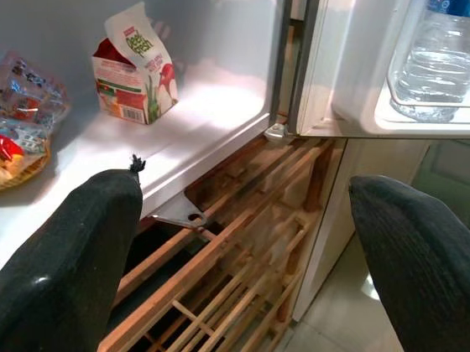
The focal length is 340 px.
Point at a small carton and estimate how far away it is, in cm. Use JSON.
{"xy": [133, 67], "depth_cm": 33.4}
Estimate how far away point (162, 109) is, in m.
0.388
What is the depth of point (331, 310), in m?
0.891
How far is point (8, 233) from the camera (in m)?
0.242
